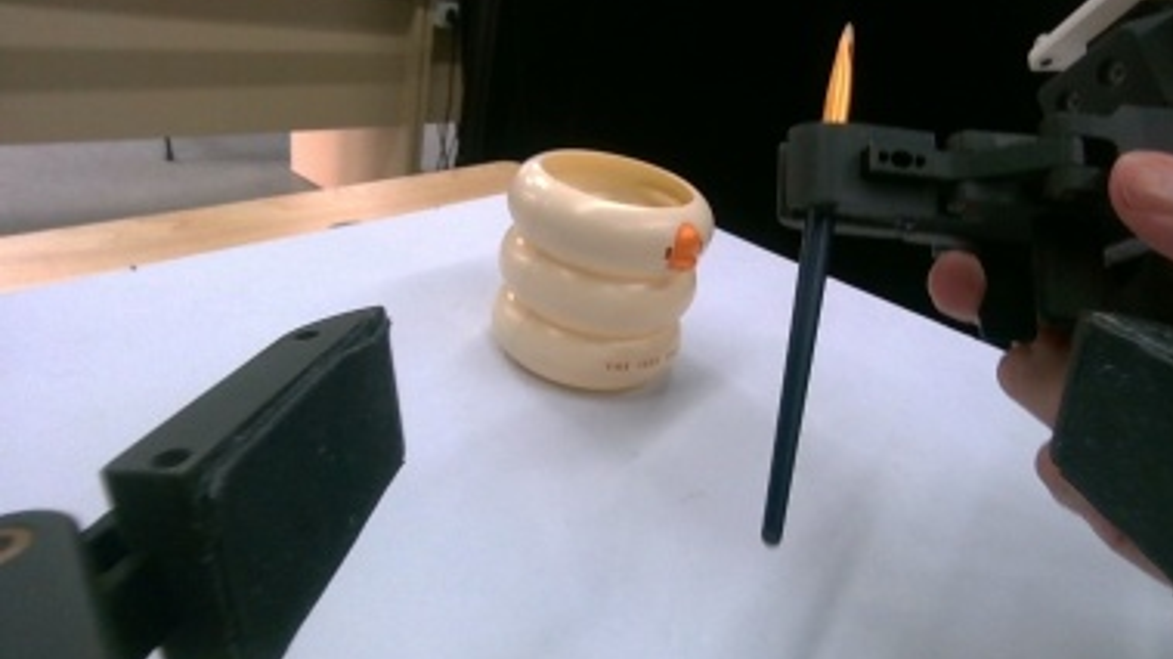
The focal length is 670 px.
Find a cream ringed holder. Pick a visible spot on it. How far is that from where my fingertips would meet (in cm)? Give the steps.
Where the fingertips would meet: at (716, 336), depth: about 11.2 cm
Cream ringed holder: at (605, 261), depth: about 30.2 cm
Forward = object depth - fingertip depth = 30.2 - 11.2 = 19.0 cm
Right of the fingertips: about -3.3 cm
Down from the fingertips: about -3.0 cm
Total distance = sqrt(forward^2 + right^2 + down^2) = sqrt(19.0^2 + (-3.3)^2 + (-3.0)^2) = 19.5 cm
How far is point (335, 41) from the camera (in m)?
1.56
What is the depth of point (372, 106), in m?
1.71
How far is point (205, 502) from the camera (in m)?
0.06
